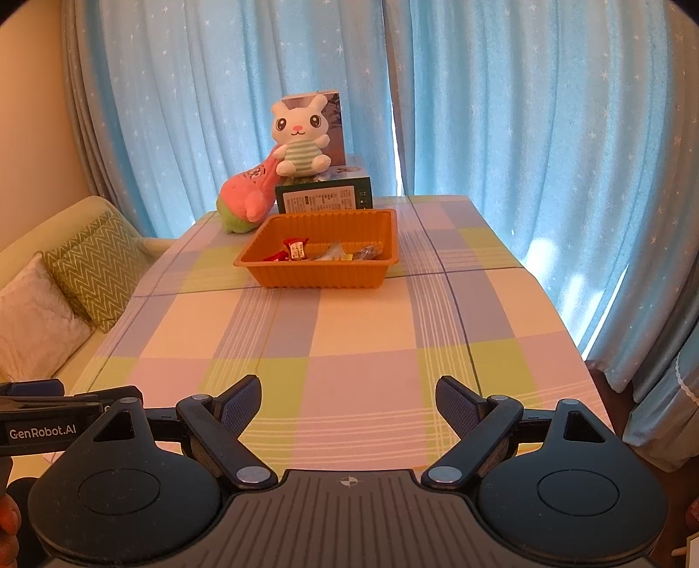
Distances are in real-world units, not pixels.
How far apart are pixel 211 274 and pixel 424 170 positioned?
0.67 metres

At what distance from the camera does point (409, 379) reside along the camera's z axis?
0.39m

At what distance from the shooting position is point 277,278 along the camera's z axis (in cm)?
54.4

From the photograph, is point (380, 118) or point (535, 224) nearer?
point (380, 118)

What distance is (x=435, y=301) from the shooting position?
1.650 ft

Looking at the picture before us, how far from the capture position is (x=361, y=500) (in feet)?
0.17

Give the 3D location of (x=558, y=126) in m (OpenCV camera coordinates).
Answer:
(0.588, -0.492, 0.671)

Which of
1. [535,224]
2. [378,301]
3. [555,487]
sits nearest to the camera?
[555,487]

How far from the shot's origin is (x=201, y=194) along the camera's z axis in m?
1.17

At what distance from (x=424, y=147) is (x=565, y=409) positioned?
93.6 centimetres

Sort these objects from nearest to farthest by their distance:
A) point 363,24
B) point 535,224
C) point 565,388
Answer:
point 565,388, point 363,24, point 535,224

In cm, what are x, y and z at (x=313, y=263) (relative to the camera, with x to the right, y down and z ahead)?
(-5.3, -6.0, 49.8)

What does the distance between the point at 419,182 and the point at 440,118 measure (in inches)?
8.27

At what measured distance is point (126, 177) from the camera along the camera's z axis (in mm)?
1222

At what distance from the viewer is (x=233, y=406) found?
0.10 metres

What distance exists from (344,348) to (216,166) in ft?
3.10

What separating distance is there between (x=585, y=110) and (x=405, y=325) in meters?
0.83

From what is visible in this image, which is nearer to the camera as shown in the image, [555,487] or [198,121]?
[555,487]

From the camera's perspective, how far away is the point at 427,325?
0.46 metres

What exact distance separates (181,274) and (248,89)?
653mm

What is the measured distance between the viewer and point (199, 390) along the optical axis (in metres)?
0.40

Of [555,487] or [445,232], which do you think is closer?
[555,487]

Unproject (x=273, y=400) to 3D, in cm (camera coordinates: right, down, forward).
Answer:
(-9.0, 12.0, 38.4)
